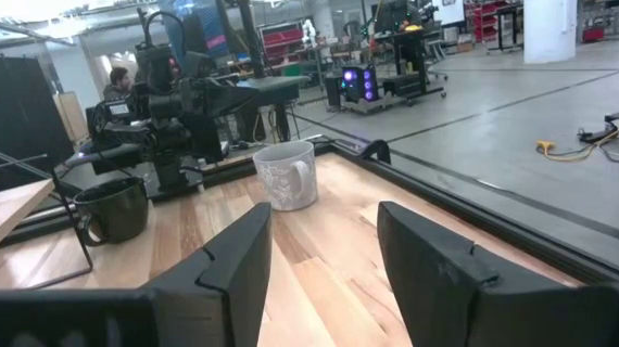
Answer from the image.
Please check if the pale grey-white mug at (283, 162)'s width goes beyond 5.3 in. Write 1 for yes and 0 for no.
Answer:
0
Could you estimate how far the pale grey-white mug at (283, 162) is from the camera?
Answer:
54.2 cm
